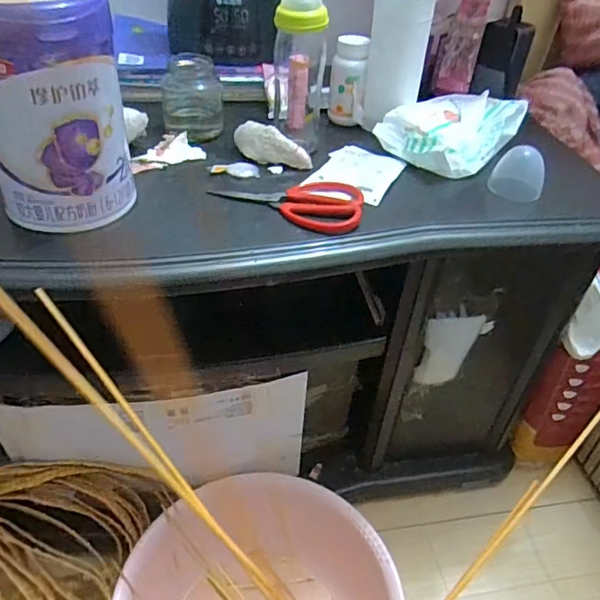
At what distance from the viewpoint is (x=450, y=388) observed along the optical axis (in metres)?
0.861

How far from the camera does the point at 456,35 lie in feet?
2.680

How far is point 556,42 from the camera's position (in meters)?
0.937

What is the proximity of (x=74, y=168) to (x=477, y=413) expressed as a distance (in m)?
0.700

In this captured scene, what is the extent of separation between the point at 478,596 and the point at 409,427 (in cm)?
26.9

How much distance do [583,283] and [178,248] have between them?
20.34 inches

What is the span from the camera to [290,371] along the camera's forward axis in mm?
690

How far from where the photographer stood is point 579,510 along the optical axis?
90.4cm

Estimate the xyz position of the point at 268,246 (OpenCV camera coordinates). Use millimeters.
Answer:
(-32, -54, 537)

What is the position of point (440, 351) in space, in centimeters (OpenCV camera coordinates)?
(19.1, 7.0, 71.7)

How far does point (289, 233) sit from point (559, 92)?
580 millimetres

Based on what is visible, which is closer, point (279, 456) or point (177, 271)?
point (177, 271)

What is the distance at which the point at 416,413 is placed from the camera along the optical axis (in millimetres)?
813

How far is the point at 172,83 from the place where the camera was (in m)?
0.645

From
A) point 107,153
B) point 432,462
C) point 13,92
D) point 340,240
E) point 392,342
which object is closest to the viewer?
point 13,92

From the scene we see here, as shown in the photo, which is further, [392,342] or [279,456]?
[279,456]

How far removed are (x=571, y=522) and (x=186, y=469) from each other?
0.643 metres

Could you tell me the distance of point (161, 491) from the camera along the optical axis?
754mm

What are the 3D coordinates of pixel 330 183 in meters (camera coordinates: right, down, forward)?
(0.034, -0.129, 0.586)

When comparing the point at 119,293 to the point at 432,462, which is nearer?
the point at 119,293

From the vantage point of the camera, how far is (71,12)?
41.9 cm

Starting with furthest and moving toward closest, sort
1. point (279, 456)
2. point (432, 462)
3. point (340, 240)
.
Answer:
point (432, 462)
point (279, 456)
point (340, 240)

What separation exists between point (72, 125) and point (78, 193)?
0.206 ft
